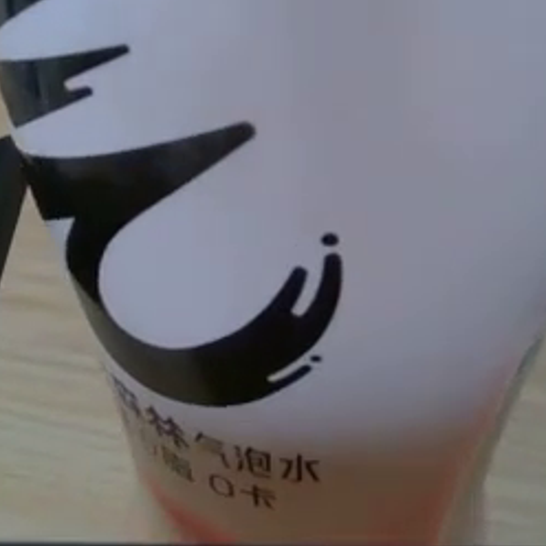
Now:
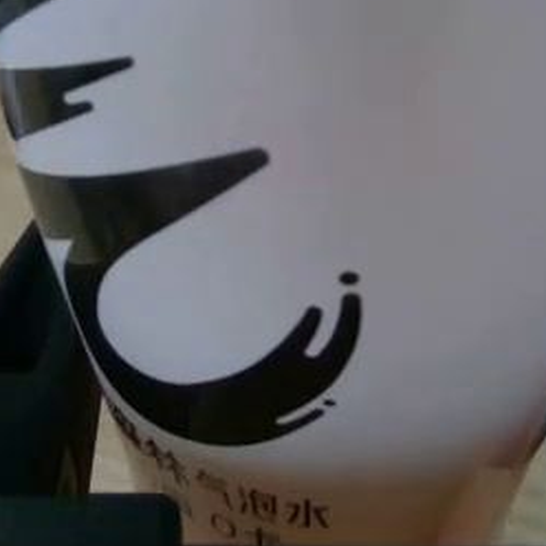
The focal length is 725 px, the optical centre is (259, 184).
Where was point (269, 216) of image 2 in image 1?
moved
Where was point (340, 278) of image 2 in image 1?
moved
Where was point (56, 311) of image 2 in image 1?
on the gripper
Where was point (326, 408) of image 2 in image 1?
moved
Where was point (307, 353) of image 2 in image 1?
moved
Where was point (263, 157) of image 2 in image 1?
moved
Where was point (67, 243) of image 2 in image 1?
on the gripper
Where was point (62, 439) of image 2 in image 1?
on the gripper
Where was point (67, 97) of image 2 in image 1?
on the gripper
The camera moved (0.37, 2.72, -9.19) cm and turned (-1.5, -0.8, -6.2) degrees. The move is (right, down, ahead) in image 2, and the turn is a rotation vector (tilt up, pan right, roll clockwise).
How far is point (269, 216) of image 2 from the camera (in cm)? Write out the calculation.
Match in image 1: it moved, so can't triangulate
Depth: about 6.1 cm
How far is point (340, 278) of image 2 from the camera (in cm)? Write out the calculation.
Match in image 1: it moved, so can't triangulate
Depth: about 6.3 cm
